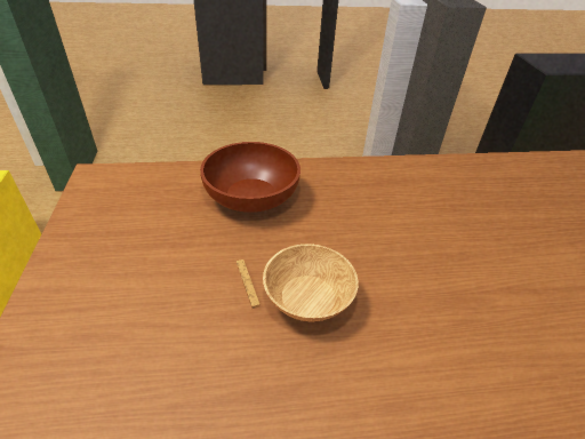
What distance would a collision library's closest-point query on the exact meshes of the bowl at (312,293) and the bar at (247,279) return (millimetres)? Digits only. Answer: 21
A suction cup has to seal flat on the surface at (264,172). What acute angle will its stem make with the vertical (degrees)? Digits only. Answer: 36
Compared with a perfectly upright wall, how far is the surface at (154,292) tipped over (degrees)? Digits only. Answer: 90
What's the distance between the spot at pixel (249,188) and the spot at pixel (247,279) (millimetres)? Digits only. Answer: 194
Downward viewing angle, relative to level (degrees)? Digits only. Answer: 42
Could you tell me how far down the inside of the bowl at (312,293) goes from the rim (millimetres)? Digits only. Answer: 36
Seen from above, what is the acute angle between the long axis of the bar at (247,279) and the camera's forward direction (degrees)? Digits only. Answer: 22
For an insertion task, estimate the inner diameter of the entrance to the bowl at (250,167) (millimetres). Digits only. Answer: 145
